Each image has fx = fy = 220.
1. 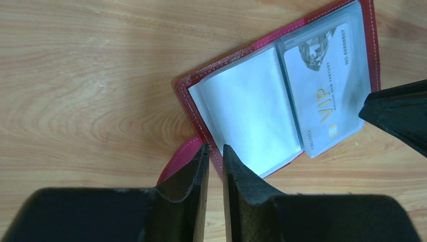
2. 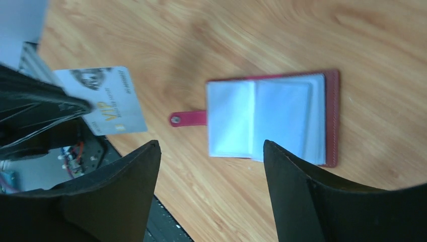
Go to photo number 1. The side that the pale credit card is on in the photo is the right.
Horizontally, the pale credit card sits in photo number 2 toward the left.
